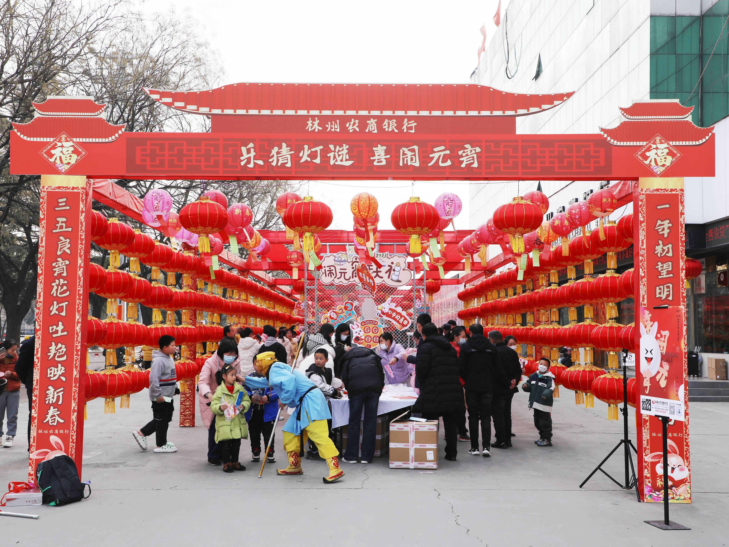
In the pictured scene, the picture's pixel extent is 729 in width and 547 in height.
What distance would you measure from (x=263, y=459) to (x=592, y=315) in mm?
5498

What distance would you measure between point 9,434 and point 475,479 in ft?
23.7

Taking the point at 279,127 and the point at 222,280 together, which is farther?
the point at 222,280

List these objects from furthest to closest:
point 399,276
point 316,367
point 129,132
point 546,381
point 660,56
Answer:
point 660,56 > point 399,276 > point 546,381 > point 316,367 > point 129,132

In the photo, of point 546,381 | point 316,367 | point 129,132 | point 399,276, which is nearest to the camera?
point 129,132

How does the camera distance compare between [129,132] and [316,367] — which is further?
[316,367]

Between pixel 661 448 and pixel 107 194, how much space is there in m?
6.87

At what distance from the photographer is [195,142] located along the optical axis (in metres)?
6.60

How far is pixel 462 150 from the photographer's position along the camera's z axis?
21.9 feet

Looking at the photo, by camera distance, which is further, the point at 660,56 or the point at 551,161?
the point at 660,56

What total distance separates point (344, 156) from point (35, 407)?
425 centimetres

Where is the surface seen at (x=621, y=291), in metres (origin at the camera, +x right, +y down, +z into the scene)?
(3.16, 0.22, 7.40)

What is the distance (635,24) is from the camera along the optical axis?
19.6 metres

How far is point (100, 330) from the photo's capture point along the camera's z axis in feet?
24.2

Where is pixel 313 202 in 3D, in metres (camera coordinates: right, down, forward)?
(-0.73, -1.02, 8.68)

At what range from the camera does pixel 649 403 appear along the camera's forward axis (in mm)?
5926

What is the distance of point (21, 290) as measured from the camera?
19.6 meters

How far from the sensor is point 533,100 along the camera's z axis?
7113 mm

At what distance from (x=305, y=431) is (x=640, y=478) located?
4473 millimetres

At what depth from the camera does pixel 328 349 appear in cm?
829

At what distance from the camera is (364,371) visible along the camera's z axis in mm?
7906

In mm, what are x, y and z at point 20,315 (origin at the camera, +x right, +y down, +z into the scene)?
(-11029, 1353, 19266)

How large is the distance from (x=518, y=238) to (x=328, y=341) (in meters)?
3.16
